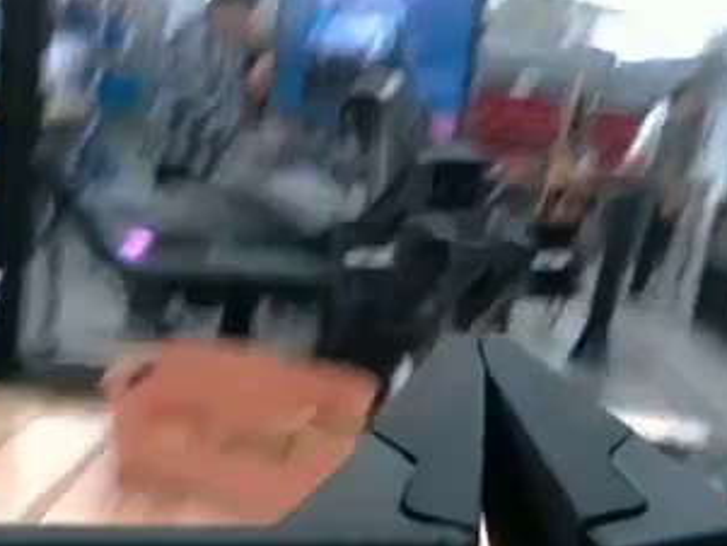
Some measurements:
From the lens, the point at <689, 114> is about 4.16 meters away.
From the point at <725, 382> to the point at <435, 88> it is 3.26 meters.
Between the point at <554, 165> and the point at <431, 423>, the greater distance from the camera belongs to the point at <554, 165>.
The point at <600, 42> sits 4.08 meters from the camera.
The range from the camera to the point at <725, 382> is 3.86 meters.
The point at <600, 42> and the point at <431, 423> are 4.38 meters apart.
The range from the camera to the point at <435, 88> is 1.22 meters.
